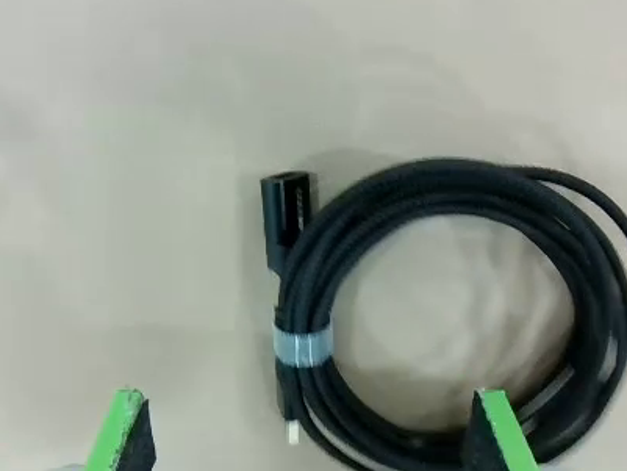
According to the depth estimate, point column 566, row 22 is 0.17m from the camera.
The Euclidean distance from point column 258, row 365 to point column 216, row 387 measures 0.02m.
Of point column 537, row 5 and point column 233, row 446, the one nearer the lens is point column 537, row 5.
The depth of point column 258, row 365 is 0.20m.
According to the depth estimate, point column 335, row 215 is 0.17m from the camera.
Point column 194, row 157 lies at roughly 0.18m from the camera.
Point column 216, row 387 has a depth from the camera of 0.21m.
